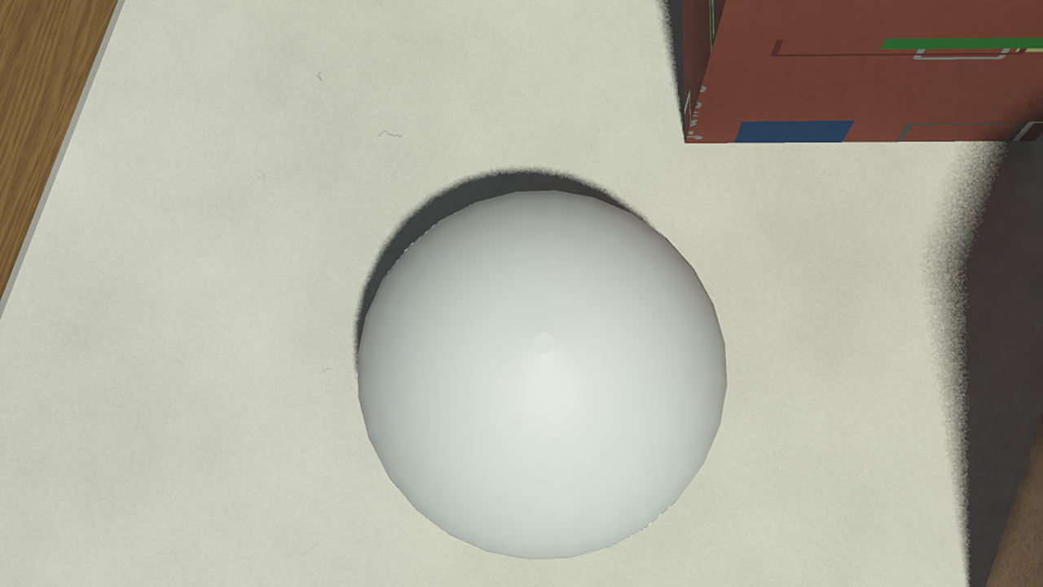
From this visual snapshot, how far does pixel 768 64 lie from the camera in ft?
1.203

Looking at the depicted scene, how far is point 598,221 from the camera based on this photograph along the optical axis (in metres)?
0.360

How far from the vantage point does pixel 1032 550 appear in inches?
14.66

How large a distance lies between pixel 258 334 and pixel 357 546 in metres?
0.046

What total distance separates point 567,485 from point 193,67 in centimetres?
13.1

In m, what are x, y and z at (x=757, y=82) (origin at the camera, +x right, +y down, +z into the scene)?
(0.043, -0.038, 0.377)

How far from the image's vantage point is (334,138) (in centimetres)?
42.0

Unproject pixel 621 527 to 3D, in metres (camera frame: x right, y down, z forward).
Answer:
(0.017, 0.041, 0.362)

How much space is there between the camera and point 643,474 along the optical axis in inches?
13.91

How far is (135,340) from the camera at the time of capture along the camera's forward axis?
1.352 ft

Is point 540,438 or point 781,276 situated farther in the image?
point 781,276

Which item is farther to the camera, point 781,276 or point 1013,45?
point 781,276

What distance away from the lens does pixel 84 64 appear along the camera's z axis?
4.458 ft

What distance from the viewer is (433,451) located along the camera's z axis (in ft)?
1.156

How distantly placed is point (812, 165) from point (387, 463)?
112 millimetres

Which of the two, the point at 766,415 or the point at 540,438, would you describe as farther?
the point at 766,415

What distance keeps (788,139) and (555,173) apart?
0.155 ft
